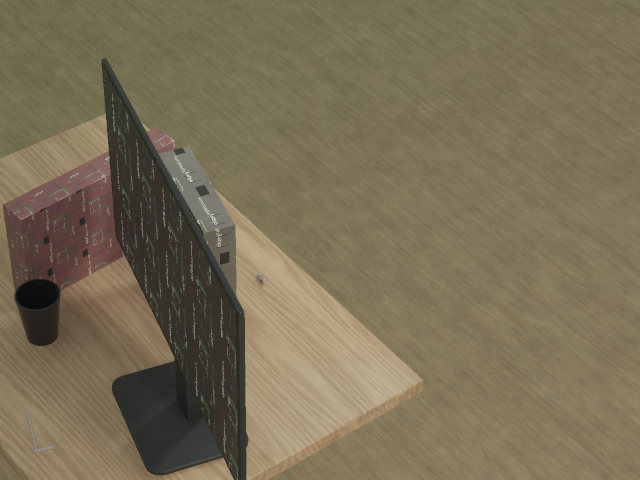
[request] Am I right that the cup at (39, 310) is closer to the camera than pixel (485, 51), or not? Return a boolean.
[reply] True
[request] Am I right that pixel (501, 359) is closer to the camera than pixel (53, 449), or not? Return a boolean.
[reply] False
[request] Am I right that pixel (557, 143) is closer to the camera than pixel (338, 315), or not? Return a boolean.
[reply] False
[request] Am I right that pixel (51, 267) is closer to the camera than the monitor at (179, 310), or not? Return a boolean.
[reply] False
[request] Estimate how far the cup at (39, 310) lies from the monitor at (179, 310) in the physical scene. (in m) Roughly is fine.
[reply] 0.4m
